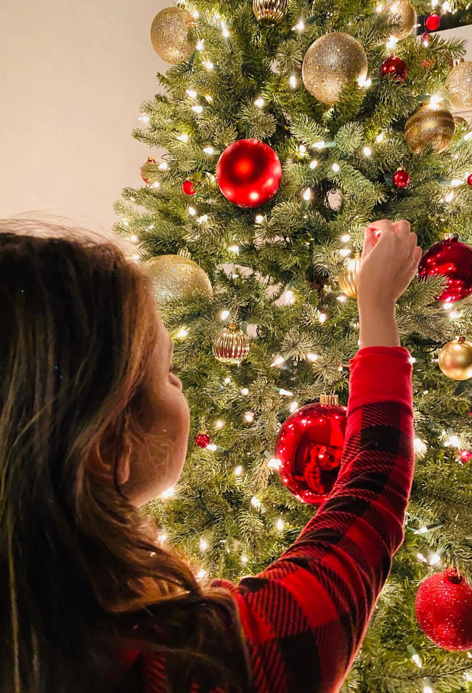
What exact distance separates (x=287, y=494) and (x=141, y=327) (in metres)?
0.56

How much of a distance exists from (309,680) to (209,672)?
0.23 feet

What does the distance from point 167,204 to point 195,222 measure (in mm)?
148

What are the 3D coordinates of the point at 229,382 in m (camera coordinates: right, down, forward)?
(-0.01, 0.07, 0.89)

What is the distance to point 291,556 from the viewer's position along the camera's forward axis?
1.21 feet

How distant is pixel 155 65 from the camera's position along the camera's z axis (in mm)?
1885

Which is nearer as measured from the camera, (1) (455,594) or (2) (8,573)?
(2) (8,573)

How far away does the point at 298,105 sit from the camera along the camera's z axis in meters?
0.84

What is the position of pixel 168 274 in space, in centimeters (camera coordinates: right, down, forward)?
(-11, -12, 77)

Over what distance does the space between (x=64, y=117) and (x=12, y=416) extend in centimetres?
179

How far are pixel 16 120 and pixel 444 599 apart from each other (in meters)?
1.95

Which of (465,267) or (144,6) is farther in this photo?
(144,6)

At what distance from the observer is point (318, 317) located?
31.8 inches

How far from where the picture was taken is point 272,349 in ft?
2.84

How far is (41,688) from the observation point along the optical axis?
29cm

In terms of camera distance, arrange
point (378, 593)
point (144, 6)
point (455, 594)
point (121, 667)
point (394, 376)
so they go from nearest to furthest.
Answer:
point (121, 667) → point (378, 593) → point (394, 376) → point (455, 594) → point (144, 6)

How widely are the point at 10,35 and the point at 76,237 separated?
1.77 m

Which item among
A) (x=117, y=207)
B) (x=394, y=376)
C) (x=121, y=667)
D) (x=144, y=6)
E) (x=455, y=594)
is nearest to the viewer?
(x=121, y=667)

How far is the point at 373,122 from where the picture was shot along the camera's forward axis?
785mm

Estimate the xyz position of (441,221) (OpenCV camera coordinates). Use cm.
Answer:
(38, -23, 85)

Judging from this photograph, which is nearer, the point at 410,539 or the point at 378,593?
the point at 378,593

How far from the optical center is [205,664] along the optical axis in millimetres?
303

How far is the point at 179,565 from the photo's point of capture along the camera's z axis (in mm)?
370
